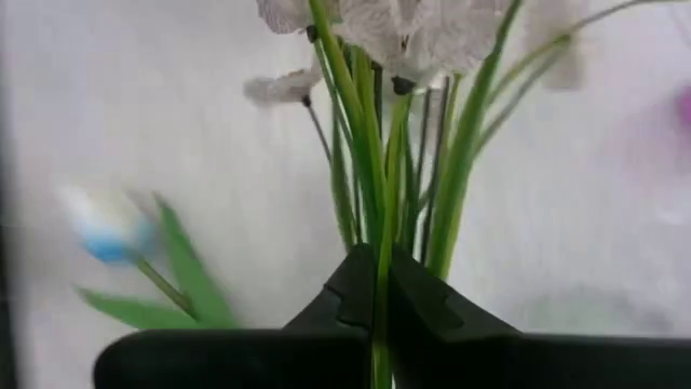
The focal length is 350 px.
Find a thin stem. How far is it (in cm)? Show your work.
Position in the image: (166, 287)
Edge pixels: (134, 257), (195, 314)
Apparent size = sqrt((195 - 134)^2 + (314 - 257)^2) = 83 px
Physical size ≈ 4.6 cm
Distance from the camera = focal length * physical size / apparent size = 350 * 4.6 / 83 = 19.4 cm
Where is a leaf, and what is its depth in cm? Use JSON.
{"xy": [200, 290], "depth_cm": 19.5}
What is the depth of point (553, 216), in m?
0.230
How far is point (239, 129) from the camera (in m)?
0.222
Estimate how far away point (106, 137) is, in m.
0.212
